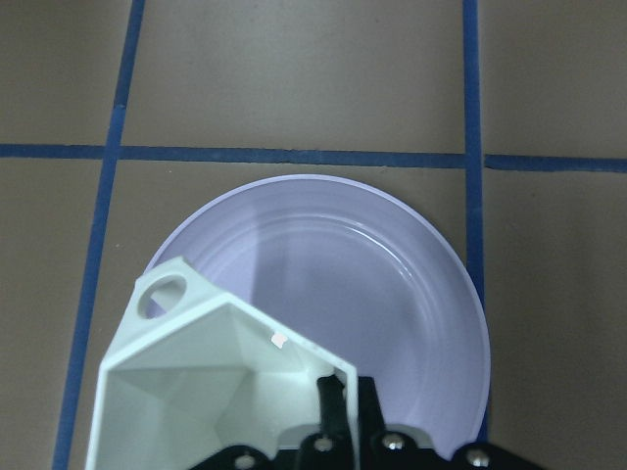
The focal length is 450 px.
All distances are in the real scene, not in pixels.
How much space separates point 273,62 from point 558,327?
0.246 metres

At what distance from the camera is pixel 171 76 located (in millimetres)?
314

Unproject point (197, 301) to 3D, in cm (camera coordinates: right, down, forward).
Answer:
(-4.8, 2.7, 18.2)

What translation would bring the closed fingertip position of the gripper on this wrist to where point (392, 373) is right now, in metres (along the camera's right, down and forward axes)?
(0.031, 0.021, 0.097)

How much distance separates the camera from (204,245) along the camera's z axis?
27.1cm

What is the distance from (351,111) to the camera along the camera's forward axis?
299mm

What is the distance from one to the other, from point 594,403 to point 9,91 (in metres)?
0.428

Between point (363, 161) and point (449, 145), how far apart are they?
55 mm

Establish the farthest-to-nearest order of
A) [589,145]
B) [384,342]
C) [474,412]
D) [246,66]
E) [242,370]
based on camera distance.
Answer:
[246,66], [589,145], [384,342], [474,412], [242,370]

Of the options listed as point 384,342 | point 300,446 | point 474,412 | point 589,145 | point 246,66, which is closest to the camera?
point 300,446

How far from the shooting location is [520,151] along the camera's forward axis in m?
0.285

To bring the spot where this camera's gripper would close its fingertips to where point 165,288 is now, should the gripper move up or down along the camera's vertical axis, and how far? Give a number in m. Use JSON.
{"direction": "up", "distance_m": 0.034}

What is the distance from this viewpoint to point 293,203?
0.270m

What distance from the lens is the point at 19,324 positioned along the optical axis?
286 millimetres

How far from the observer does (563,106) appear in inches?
11.36

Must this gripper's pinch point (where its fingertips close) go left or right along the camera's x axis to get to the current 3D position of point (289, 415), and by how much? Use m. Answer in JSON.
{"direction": "left", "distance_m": 0.024}

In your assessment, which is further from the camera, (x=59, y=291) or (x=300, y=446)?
(x=59, y=291)

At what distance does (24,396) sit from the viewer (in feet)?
0.904

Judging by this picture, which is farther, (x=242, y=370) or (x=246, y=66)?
(x=246, y=66)

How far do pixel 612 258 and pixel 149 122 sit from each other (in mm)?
305

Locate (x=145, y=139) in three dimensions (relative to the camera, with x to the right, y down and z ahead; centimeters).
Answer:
(-11.6, -6.4, 30.5)

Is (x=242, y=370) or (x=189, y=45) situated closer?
(x=242, y=370)

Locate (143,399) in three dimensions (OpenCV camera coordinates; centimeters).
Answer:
(-6.4, 6.0, 16.6)

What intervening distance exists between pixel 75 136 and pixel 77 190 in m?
0.039

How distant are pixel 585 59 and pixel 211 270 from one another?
276 mm

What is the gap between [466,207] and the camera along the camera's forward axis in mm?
279

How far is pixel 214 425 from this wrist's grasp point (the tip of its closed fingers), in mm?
76
